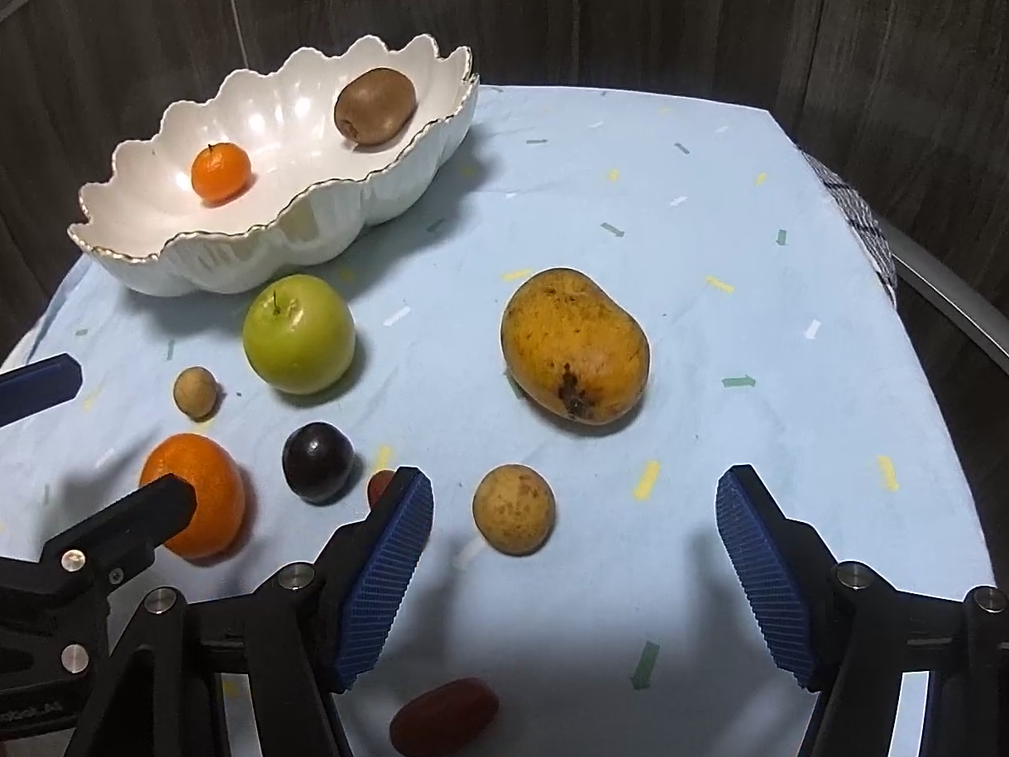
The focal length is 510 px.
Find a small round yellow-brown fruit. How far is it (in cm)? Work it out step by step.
Position in the image: (513, 498)
Edge pixels: (478, 487), (550, 531)
Apparent span = √((550 − 478)² + (531 − 487)²) = 84 px
Actual span ≈ 2.5 cm
Distance from the camera = focal length × actual span / apparent span = 510 × 2.5 / 84 = 15.2 cm
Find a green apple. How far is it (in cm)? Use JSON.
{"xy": [297, 323], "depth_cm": 17.2}
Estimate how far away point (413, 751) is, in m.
0.098
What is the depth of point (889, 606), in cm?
6.1
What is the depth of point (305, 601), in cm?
6.7
